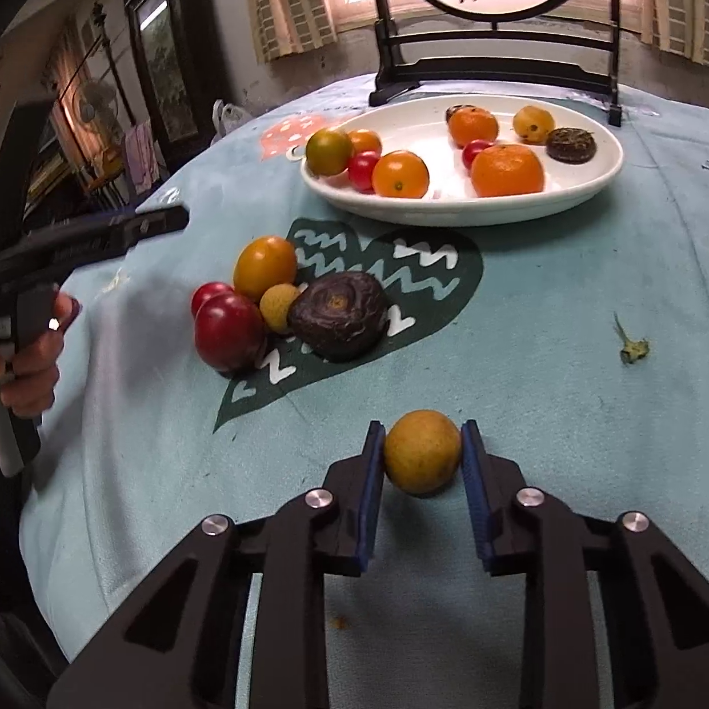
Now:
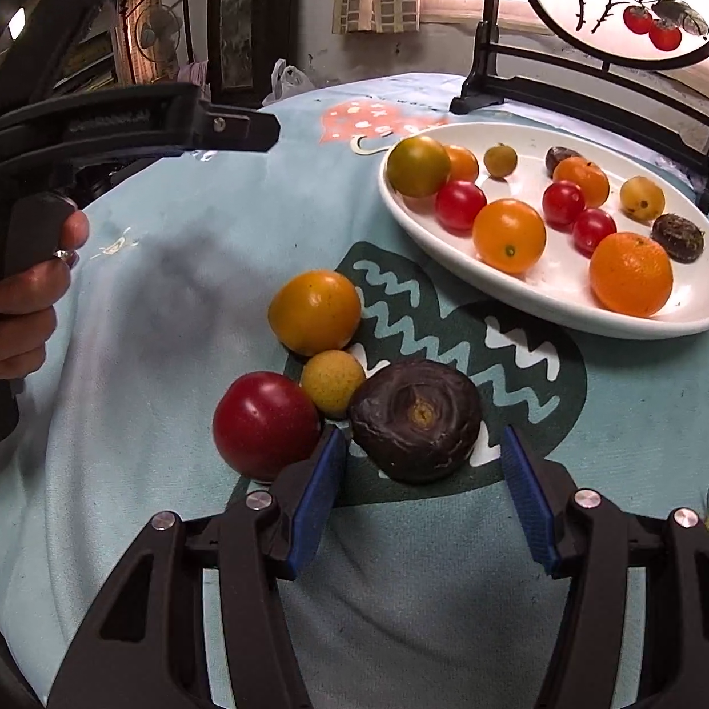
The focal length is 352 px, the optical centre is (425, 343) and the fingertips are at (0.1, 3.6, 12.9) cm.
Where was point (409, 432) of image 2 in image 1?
[328, 315]
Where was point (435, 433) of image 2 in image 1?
[347, 311]
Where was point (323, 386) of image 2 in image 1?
[271, 307]
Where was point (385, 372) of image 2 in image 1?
[311, 286]
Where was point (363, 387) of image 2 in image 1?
[296, 299]
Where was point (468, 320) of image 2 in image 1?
[381, 246]
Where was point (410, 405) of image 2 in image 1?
[328, 300]
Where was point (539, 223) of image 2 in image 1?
[418, 161]
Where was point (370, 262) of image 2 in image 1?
[306, 230]
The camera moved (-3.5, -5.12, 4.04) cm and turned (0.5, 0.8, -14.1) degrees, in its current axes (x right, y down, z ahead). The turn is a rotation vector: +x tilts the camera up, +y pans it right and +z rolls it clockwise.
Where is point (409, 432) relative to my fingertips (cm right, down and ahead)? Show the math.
Same point in image 1: (328, 315)
Lens distortion: small
Without the rotation = (328, 315) rotated by (-0.5, -0.8, 14.1) degrees = (332, 295)
Parallax in y = 295 − 432 = -137 px
Pixels from centre = 295 − 343 = -48 px
Depth = (focal length × move down − pixels from centre × move ahead) / parallax = (352 × (-5.12) − (-48) × 4.04) / (-137) = (-1802.24 − (-193.92)) / (-137) = -1608.32 / (-137) = 11.7 cm
Right of the camera = (x − centre x) × depth / focal length = (409 − 425) × 11.7 / 352 = -0.5 cm
Down from the camera = (y − centre y) × depth / focal length = (432 − 343) × 11.7 / 352 = 3.0 cm
From the fingertips = (right, down, depth) − fingertips = (-0.5, 3.0, 11.7) − (0.1, 3.6, 12.9) = (-0.6, -0.6, -1.2) cm
Is that point where the fingertips would close? yes
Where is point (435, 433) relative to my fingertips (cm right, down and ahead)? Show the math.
Same point in image 1: (347, 311)
Lens distortion: small
Without the rotation = (347, 311) rotated by (-0.5, -0.8, 14.1) degrees = (352, 295)
Parallax in y = 295 − 433 = -138 px
Pixels from centre = 295 − 343 = -48 px
Depth = (focal length × move down − pixels from centre × move ahead) / parallax = (352 × (-5.12) − (-48) × 4.04) / (-138) = (-1802.24 − (-193.92)) / (-138) = -1608.32 / (-138) = 11.7 cm
Right of the camera = (x − centre x) × depth / focal length = (435 − 425) × 11.7 / 352 = 0.3 cm
Down from the camera = (y − centre y) × depth / focal length = (433 − 343) × 11.7 / 352 = 3.0 cm
From the fingertips = (right, down, depth) − fingertips = (0.3, 3.0, 11.7) − (0.1, 3.6, 12.9) = (0.2, -0.6, -1.2) cm
Is that point where the fingertips would close? yes
